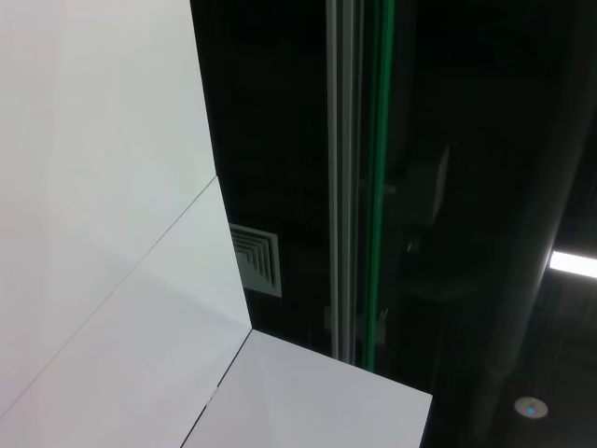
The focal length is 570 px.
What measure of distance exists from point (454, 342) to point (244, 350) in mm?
2308

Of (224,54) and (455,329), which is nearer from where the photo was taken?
(224,54)

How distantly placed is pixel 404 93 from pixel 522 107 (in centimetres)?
47.3

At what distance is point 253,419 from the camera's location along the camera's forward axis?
1.038 meters

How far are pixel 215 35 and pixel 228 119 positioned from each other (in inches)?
14.28

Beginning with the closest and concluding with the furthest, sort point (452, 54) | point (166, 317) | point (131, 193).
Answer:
point (131, 193), point (166, 317), point (452, 54)

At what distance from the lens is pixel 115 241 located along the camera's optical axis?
731mm

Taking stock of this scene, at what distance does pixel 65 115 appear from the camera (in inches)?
24.20

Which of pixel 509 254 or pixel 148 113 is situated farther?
pixel 509 254

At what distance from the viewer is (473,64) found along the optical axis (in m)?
2.277

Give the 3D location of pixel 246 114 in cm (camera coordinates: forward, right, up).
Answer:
(252.6, -20.3, 50.0)

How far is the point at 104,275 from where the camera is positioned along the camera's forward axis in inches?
28.46

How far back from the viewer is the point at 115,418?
2.622ft

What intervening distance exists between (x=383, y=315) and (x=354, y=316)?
189 millimetres

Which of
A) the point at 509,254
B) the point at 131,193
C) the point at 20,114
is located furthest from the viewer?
the point at 509,254

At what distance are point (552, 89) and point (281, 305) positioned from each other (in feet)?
5.789

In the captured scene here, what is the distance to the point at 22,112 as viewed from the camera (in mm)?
561

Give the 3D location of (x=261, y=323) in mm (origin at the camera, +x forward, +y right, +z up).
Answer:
(3369, -183, -574)

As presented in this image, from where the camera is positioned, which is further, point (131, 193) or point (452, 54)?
point (452, 54)

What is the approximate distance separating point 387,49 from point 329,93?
285mm

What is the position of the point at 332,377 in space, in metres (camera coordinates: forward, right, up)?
(1.139, 0.080, -0.302)

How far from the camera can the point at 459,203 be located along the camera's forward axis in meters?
2.635

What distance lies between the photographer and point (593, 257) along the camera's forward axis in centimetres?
272.0
